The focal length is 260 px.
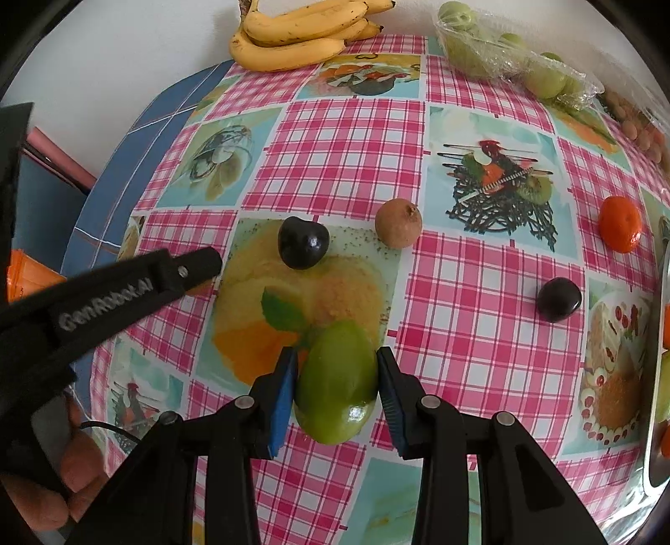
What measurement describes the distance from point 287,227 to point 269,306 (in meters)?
0.05

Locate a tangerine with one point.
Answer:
[620,224]

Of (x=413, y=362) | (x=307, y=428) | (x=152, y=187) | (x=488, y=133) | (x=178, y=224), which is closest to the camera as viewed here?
(x=307, y=428)

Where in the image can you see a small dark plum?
(559, 300)

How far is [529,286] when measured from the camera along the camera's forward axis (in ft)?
0.38

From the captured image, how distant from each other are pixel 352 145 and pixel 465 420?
0.18m

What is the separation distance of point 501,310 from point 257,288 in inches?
5.67

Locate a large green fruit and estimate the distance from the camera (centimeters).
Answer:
(337, 390), 9.0 centimeters

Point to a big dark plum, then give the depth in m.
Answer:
[302,242], 0.132 m

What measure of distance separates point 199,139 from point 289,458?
0.30 m

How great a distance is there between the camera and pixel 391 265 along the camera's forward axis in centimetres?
13.9

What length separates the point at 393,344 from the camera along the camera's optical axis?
12.8 centimetres

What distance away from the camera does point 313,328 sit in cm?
14.0

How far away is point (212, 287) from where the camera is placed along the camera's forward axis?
0.537ft

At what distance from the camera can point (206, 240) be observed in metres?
0.18

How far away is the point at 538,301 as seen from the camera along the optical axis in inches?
4.32

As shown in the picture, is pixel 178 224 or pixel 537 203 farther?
pixel 178 224

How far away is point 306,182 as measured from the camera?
6.57 inches

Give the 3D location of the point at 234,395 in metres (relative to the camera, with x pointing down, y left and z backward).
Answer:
(0.066, 0.061, -0.140)

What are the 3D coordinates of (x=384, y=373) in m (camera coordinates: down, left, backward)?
(0.033, -0.019, -0.094)

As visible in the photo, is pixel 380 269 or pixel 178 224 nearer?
pixel 380 269
